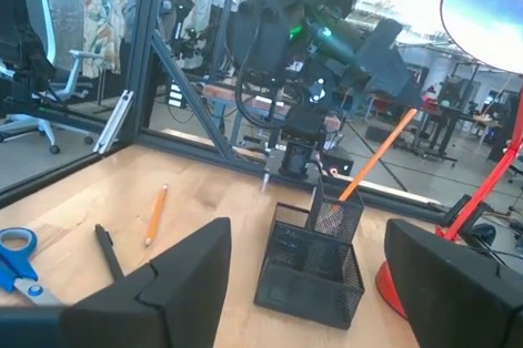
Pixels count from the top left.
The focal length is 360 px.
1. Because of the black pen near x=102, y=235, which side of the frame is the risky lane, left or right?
left
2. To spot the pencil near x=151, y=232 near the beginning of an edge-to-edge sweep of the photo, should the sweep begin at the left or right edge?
left
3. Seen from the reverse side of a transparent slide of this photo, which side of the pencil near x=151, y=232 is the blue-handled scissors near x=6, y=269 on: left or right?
right
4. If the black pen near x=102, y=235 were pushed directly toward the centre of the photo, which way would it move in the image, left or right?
right
